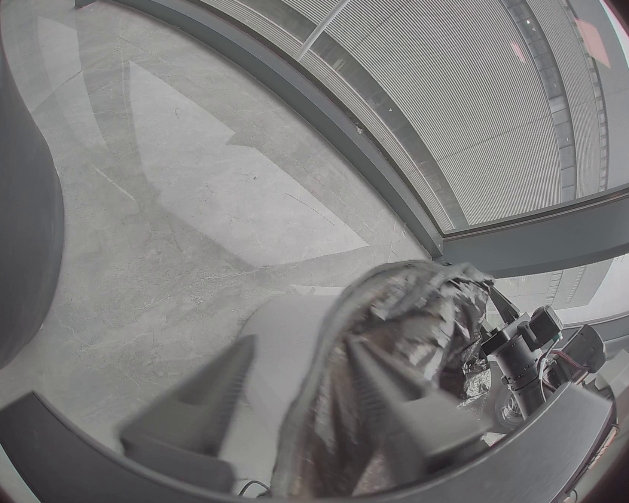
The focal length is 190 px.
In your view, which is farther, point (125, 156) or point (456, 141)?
point (456, 141)

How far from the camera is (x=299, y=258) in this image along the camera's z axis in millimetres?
325

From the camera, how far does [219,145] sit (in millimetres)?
256

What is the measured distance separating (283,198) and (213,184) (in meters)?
0.117

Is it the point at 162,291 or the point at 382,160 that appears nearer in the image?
the point at 162,291

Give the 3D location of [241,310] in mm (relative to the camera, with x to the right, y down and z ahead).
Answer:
(-102, 86, 257)

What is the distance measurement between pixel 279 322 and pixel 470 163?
576 millimetres

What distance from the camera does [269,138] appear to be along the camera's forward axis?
31.2 cm

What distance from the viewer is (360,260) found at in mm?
420

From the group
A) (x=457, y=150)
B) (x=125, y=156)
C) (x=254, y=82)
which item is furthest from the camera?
(x=457, y=150)

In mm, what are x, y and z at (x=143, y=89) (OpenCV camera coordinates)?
(-272, -259, 174)

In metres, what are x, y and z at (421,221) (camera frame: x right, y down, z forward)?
(0.326, -0.088, 0.547)

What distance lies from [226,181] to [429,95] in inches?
17.65

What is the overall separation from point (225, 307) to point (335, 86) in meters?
0.496

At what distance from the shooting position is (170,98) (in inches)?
8.07

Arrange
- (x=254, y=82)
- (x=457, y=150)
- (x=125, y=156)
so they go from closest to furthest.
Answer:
(x=125, y=156), (x=254, y=82), (x=457, y=150)

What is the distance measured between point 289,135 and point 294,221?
0.583 ft

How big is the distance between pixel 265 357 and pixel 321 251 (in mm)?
201

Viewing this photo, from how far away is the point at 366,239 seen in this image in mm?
438

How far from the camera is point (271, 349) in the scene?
0.875ft

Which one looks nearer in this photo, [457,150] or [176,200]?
[176,200]

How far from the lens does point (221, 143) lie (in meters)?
0.258

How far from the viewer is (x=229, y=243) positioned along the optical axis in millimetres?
257
